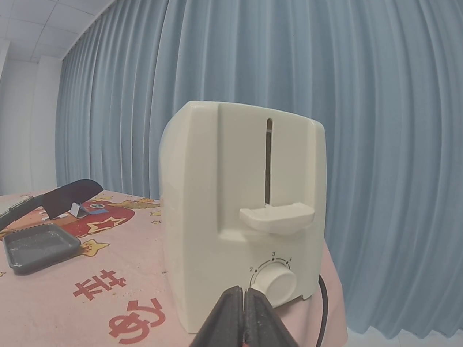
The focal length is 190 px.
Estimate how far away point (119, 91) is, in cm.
139.9
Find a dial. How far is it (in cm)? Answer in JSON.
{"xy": [275, 283], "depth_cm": 12.0}
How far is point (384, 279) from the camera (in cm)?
74.2
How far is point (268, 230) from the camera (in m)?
0.108
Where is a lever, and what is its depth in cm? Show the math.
Pixel: (275, 217)
Endpoints: (242, 221), (313, 218)
Size in the image = √((313 - 242)² + (221 - 218)²) = 71 px
Real size ≈ 4.5 cm
Distance from the camera = focal length · real size / size in the image = 190 · 4.5 / 71 = 12.0 cm
